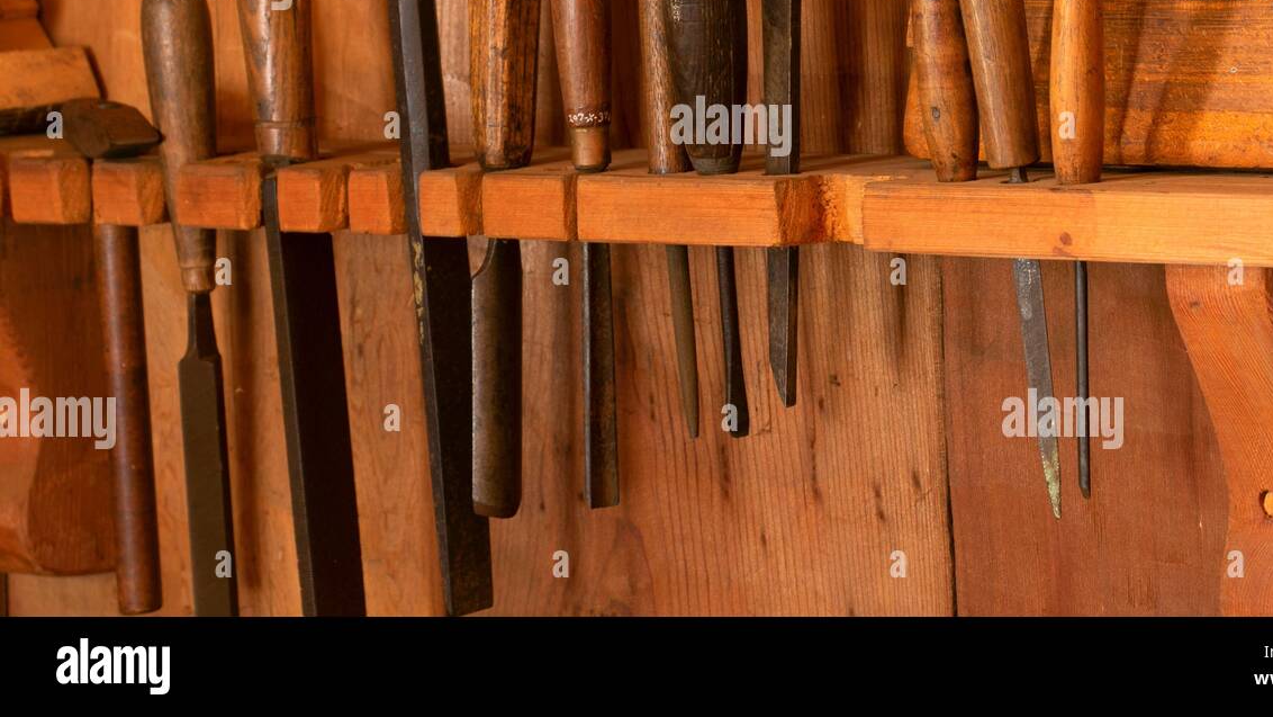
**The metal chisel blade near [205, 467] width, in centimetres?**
Maybe 1.6 centimetres.

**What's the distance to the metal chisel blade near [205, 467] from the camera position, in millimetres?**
I'd estimate 1070 millimetres.

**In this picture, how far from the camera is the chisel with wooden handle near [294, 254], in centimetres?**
It's roughly 103.5 centimetres from the lens.

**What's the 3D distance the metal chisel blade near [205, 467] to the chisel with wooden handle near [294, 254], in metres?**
Estimated: 0.099 metres.

